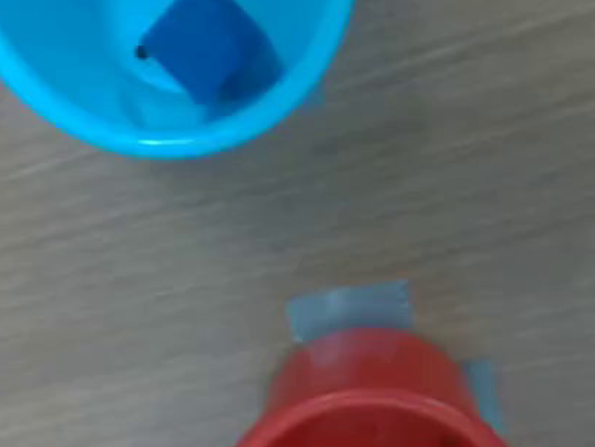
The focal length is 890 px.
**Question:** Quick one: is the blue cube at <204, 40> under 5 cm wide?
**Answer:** Yes

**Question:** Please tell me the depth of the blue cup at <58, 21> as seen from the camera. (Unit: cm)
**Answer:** 25.7 cm

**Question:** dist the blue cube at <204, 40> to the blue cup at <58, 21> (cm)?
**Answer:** 4.2 cm

